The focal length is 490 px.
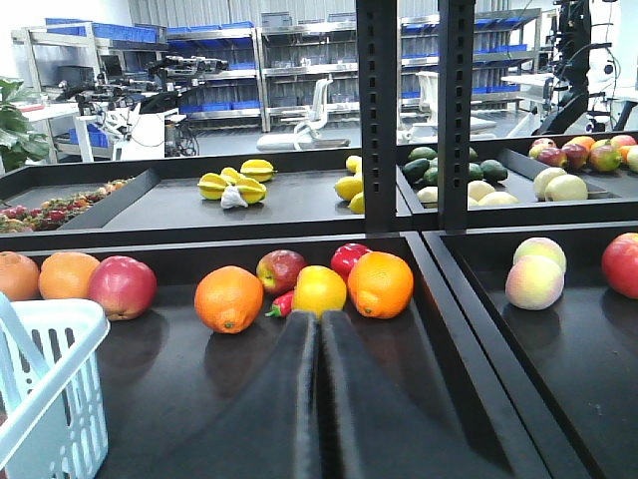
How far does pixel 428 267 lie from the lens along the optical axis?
695mm

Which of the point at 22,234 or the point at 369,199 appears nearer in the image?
the point at 369,199

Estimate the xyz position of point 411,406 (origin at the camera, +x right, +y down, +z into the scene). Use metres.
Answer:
(0.014, 0.029, 0.078)

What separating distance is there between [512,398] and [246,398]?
0.412m

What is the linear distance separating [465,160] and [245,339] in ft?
1.450

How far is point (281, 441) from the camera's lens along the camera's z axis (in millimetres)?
67

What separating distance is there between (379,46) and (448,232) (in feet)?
1.037

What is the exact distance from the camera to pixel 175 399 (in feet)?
1.838

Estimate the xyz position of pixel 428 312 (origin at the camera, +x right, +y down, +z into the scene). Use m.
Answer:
(0.138, 0.116, 0.647)

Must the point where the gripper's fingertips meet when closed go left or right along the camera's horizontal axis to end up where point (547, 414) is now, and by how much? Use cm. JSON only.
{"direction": "right", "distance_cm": 18.4}

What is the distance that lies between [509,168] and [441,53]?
2.598ft

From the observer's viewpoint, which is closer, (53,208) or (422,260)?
(422,260)

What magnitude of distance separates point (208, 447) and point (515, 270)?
0.683 m

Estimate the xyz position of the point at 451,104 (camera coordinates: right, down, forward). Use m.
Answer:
(0.201, -0.185, 0.777)

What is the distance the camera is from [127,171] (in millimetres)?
1596

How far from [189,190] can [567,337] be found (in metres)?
1.124

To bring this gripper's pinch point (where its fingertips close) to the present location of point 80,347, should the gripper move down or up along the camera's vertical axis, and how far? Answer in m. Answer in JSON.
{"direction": "down", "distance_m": 0.069}

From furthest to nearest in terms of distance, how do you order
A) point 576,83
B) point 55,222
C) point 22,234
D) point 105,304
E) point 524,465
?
point 576,83 → point 55,222 → point 22,234 → point 105,304 → point 524,465

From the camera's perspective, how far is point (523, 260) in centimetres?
69.0

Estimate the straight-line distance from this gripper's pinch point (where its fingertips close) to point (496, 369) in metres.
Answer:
0.402

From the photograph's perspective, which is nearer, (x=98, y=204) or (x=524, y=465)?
(x=524, y=465)

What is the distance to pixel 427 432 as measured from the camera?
71 millimetres

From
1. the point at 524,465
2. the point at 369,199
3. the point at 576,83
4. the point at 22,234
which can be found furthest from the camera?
the point at 576,83

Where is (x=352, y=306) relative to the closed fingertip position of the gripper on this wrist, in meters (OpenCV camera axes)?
(0.045, 0.094, 0.614)

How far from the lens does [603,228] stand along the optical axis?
2.638 feet

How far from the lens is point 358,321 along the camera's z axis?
696 millimetres

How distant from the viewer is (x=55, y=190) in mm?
1566
